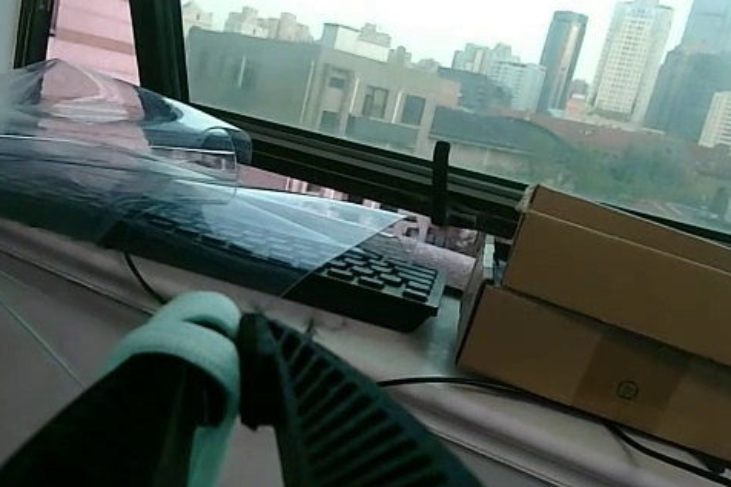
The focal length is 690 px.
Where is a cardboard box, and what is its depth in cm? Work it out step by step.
Location: (562, 355)
Edge pixels: (606, 417), (635, 334)
Span in the image = √((635 − 606)² + (417 − 334)²) = 88 px
Actual span ≈ 4.2 cm
Depth = focal length × actual span / span in the image = 690 × 4.2 / 88 = 32.9 cm
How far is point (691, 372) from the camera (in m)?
0.309
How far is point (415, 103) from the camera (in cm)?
62.3
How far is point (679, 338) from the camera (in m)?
0.306
